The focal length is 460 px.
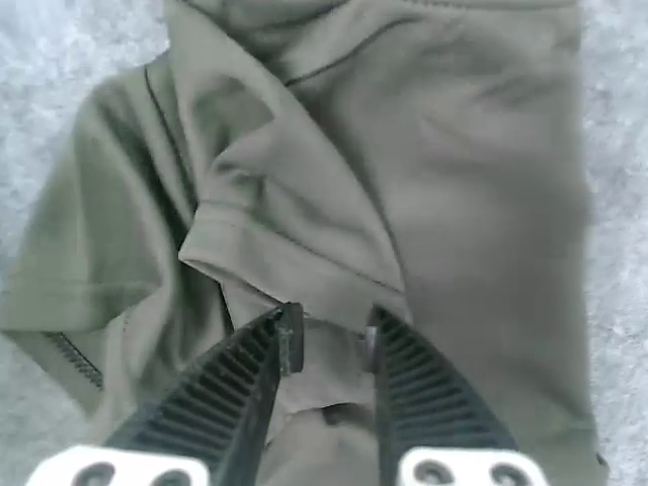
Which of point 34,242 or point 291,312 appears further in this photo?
point 34,242

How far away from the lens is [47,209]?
150 mm

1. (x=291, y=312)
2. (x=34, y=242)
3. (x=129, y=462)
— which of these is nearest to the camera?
(x=129, y=462)

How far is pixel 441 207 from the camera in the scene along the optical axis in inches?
5.93

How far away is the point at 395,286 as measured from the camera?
15.6cm

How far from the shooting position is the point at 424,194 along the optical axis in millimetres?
149

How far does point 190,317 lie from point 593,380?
0.166 m

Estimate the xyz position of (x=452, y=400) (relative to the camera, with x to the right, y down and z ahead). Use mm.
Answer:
(24, 32, 93)

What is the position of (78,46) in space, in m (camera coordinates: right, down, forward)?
(-0.076, -0.059, 0.135)

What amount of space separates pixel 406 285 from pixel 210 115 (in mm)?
84

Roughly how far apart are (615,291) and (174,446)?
0.555 ft

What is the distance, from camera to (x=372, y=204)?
0.148 m

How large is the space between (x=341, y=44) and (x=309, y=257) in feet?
0.214

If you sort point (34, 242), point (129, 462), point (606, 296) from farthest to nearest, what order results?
point (606, 296), point (34, 242), point (129, 462)

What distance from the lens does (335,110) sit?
140mm

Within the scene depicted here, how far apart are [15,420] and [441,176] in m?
0.193

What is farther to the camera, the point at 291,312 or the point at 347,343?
the point at 347,343

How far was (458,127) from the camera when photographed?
0.143 meters

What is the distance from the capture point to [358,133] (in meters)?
0.143

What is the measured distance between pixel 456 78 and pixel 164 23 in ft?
0.286

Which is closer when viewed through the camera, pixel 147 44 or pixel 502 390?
pixel 147 44

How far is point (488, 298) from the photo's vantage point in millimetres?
163

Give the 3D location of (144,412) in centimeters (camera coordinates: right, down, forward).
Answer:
(-3.5, 3.1, 8.5)
